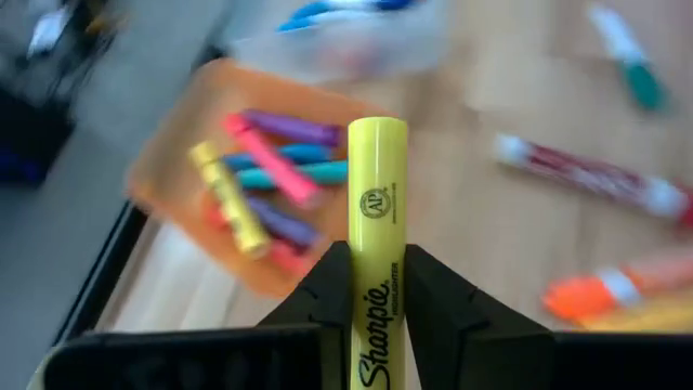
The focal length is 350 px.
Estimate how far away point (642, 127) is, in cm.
21.0
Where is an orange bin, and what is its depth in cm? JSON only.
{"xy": [230, 88], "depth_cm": 30.7}
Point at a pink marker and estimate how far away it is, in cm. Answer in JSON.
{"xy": [648, 193], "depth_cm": 18.5}
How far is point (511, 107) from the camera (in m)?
0.25
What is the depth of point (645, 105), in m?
0.21
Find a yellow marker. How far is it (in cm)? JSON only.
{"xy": [376, 133], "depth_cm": 9.7}
